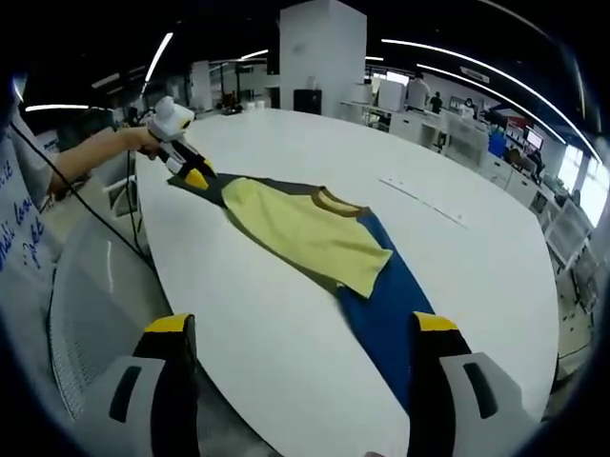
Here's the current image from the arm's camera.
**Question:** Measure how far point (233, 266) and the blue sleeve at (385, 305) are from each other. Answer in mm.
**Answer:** ~237 mm

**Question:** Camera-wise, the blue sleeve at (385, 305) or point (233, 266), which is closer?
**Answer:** The blue sleeve at (385, 305) is closest.

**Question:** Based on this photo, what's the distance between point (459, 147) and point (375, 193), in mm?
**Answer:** 1609 mm

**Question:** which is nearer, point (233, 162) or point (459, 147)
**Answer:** Point (233, 162) is nearer the lens.

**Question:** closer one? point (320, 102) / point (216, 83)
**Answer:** The nearer one is point (320, 102).

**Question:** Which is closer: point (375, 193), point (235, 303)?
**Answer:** I'd say point (235, 303).

